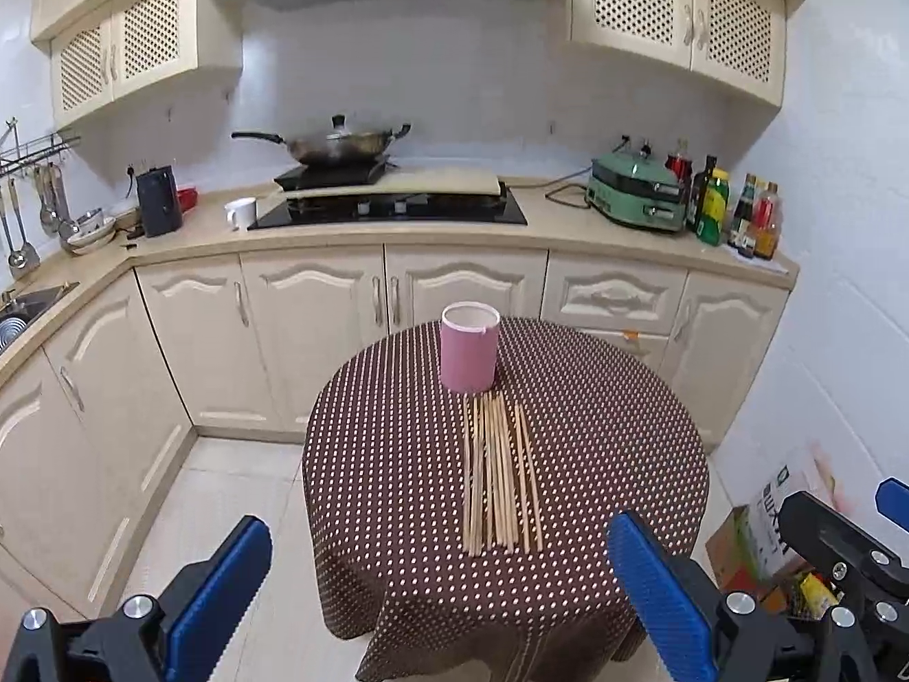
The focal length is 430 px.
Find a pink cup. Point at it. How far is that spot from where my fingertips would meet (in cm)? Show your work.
Where the fingertips would meet: pixel (438, 509), depth: about 13.1 cm
Pink cup: pixel (477, 359), depth: about 57.0 cm
Ahead = object depth - fingertip depth = 57.0 - 13.1 = 43.9 cm
Right of the fingertips: about 5.1 cm
Down from the fingertips: about -8.8 cm
Distance = sqrt(ahead^2 + right^2 + down^2) = sqrt(43.9^2 + 5.1^2 + (-8.8)^2) = 45.1 cm
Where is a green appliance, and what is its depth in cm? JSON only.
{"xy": [629, 188], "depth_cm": 96.4}
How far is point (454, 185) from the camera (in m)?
1.001
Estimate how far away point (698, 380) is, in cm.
117.3
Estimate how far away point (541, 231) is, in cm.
95.6
